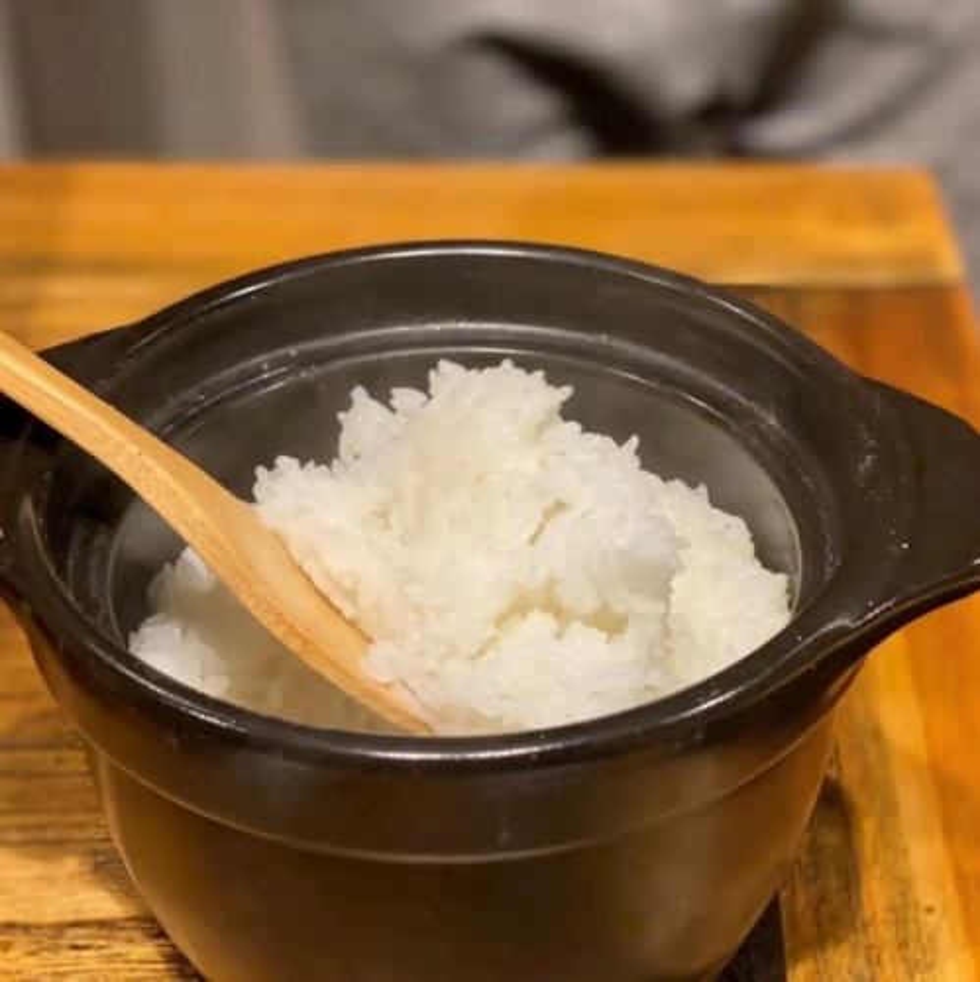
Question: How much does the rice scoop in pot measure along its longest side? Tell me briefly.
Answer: around 135mm

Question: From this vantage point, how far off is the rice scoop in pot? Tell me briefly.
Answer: Around 547mm.

